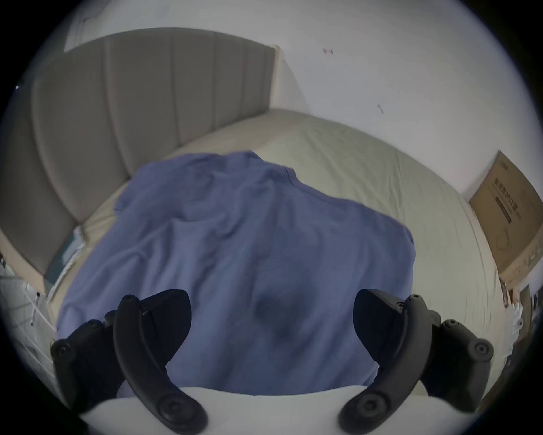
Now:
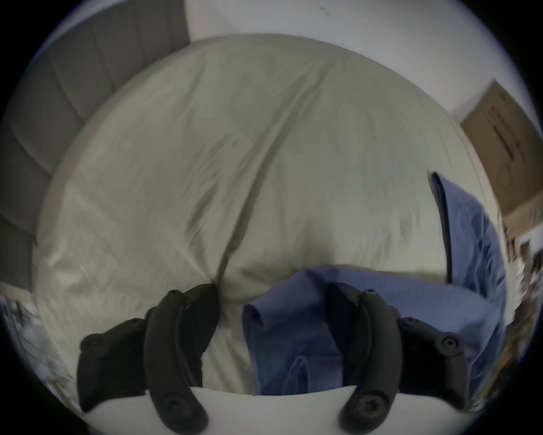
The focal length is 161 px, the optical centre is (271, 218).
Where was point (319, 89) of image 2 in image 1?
[405, 211]
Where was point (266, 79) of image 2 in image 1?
[382, 199]
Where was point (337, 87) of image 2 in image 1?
[410, 207]
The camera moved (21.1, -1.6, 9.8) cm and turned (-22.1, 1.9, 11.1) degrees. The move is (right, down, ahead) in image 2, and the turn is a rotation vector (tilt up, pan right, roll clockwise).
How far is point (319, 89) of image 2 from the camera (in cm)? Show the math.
Same point in image 1: (405, 211)
Lens distortion: too large to triangulate
Depth by eye ≈ 15.1 cm
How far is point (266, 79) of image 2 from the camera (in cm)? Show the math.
Same point in image 1: (382, 199)
Lens distortion: too large to triangulate
Depth by eye ≈ 15.3 cm
